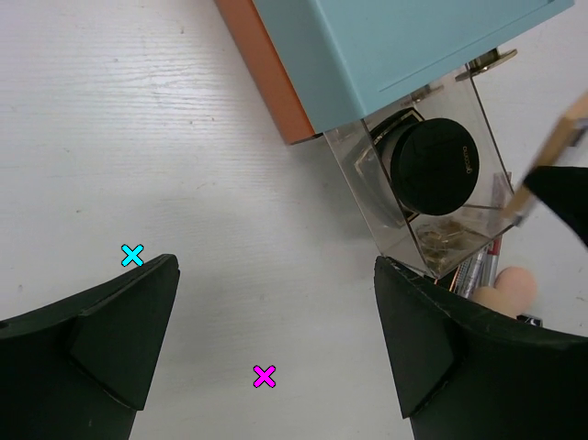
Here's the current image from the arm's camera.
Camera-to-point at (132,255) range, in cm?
About 30.4 centimeters.

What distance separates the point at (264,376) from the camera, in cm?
Maybe 34.9 centimeters.

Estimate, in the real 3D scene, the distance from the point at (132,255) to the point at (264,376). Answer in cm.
Somewhere around 16.9 centimeters.

